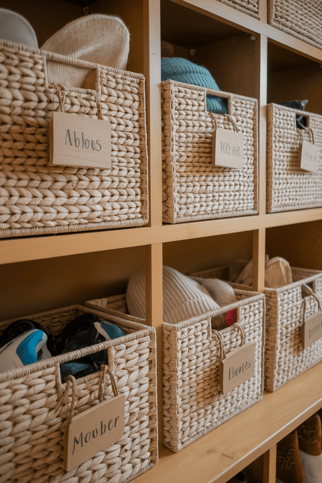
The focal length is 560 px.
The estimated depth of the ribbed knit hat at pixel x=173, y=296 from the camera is 1.151 m.
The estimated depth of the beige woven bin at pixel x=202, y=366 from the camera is 1.073 m.
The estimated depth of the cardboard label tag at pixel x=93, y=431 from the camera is 0.881 m.
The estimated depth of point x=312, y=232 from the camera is 1.572 m.
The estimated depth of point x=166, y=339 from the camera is 1.033 m.
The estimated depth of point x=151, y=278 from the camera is 1.026 m.
